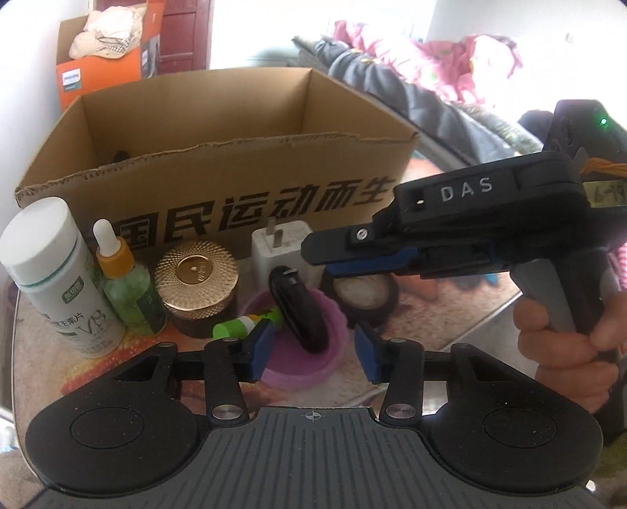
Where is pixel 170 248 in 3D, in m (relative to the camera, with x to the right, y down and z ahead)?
(-0.104, -0.007, 0.194)

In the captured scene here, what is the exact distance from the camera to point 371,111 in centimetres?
26.0

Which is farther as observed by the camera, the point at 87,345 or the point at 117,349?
the point at 117,349

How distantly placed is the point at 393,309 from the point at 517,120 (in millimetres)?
820

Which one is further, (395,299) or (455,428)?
(395,299)

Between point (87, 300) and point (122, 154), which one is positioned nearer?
point (87, 300)

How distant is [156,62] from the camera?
106.1 cm

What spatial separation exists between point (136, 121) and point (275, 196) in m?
0.231

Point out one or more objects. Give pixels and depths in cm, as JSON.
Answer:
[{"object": "purple bowl", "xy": [333, 352], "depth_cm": 18.1}, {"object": "cardboard box", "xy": [235, 165], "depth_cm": 16.9}]

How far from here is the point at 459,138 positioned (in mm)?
462

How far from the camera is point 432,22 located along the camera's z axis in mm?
1751

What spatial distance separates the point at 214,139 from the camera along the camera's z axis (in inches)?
13.77

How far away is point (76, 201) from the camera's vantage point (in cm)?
12.7

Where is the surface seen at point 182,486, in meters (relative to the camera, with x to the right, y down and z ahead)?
(-0.024, 0.040, 0.036)

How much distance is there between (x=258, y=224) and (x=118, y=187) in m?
0.108

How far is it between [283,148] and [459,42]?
1.343 metres

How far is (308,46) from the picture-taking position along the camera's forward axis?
37.18 inches

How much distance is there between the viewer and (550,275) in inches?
4.10
